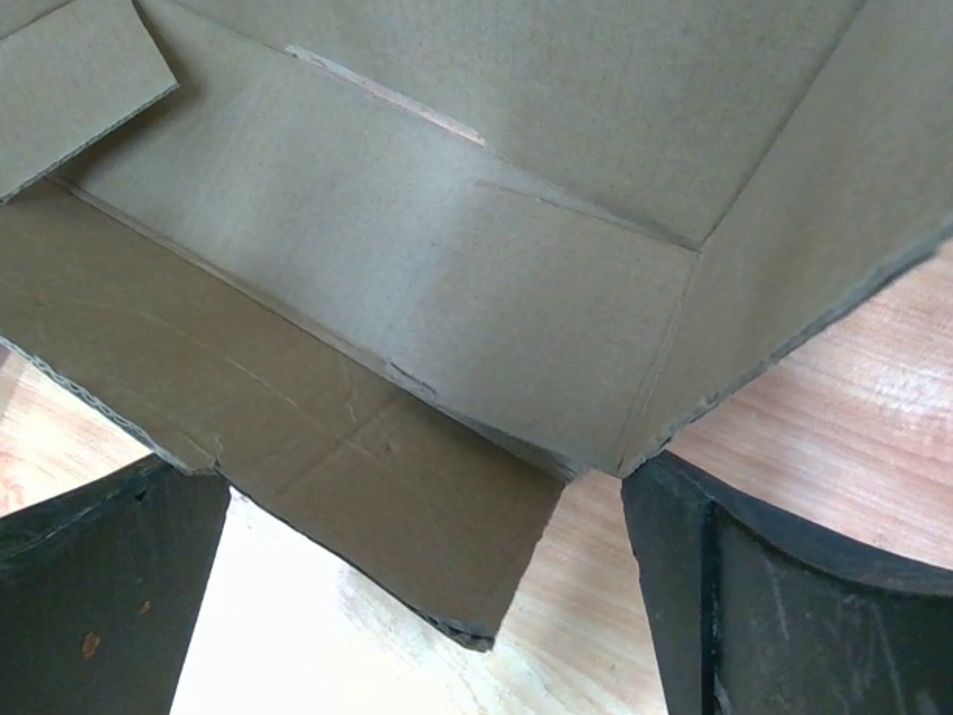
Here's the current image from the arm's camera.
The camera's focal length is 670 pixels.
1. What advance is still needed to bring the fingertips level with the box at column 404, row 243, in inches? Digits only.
2.0
